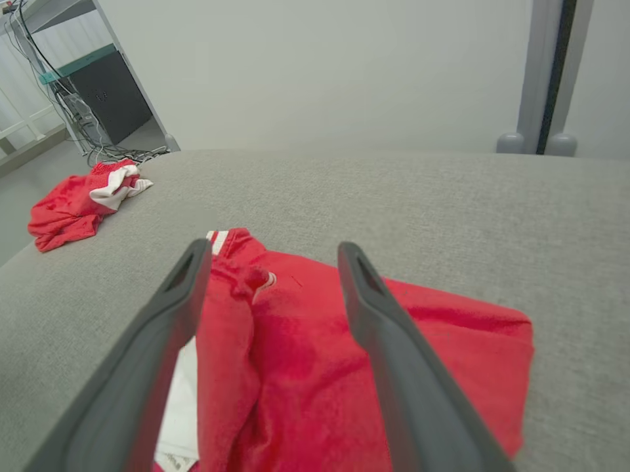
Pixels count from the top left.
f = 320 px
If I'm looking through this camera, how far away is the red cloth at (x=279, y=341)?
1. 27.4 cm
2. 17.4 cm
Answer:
2
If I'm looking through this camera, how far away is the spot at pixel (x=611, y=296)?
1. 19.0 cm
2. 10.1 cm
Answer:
1
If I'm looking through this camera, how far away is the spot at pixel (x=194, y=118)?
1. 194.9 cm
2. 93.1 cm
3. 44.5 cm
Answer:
2
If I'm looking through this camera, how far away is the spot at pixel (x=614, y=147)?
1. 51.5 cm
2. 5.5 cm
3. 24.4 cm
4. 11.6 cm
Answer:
1
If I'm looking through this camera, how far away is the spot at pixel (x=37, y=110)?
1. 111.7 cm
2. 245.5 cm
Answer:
2
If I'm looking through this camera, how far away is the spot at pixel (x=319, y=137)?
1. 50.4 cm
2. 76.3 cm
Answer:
2
